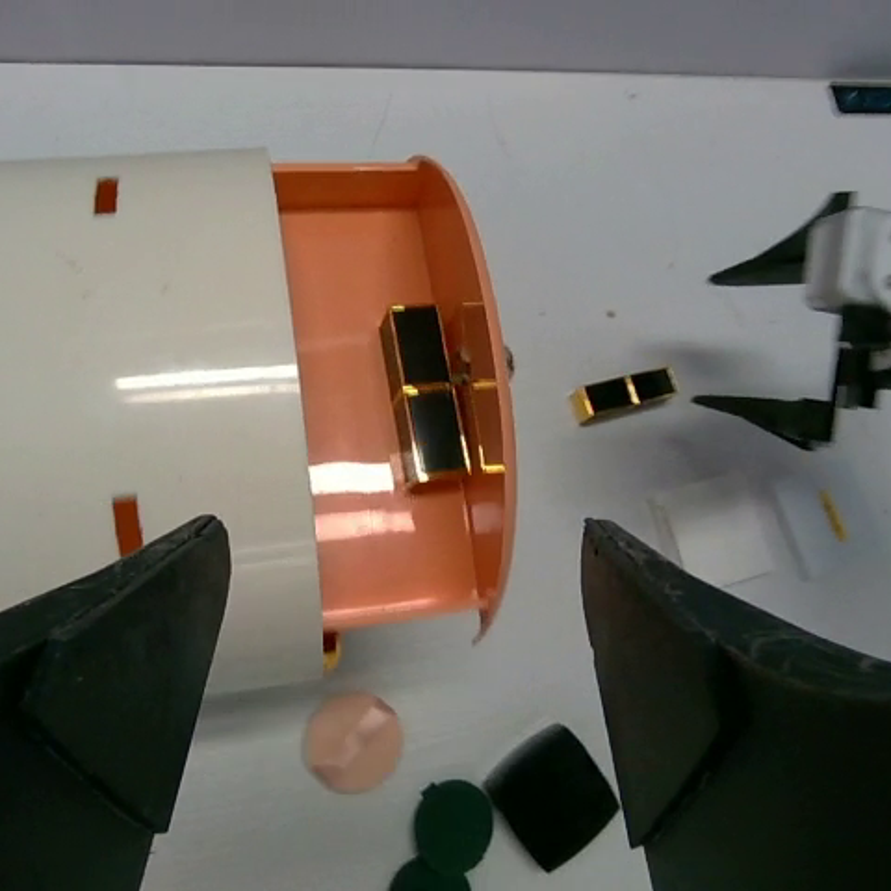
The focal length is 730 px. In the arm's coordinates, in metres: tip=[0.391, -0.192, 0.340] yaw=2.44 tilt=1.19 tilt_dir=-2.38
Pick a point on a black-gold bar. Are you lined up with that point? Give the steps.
Black-gold bar: pixel (604, 400)
Spot straight below the gripper: (324, 598)
Offset right in the image ≈ 0.208 m
Offset up in the image ≈ 0.156 m
Image right, in the arm's axes = (cos(yaw), sin(yaw)) = (cos(2.44), sin(2.44)) = (-0.764, 0.645)
Image up, in the arm's axes = (-sin(yaw), cos(yaw)) = (-0.645, -0.764)
Move = offset right · image right + offset up · image up = 0.208 · (-0.764, 0.645) + 0.156 · (-0.645, -0.764) = (-0.260, 0.015) m
New position = tip + move = (0.391, -0.192) + (-0.260, 0.015) = (0.131, -0.177) m
Length of the move = √((-0.260)² + 0.015²) = 0.260 m
Lined up (within 0.02 m)? 0.260 ≥ 0.02, so no
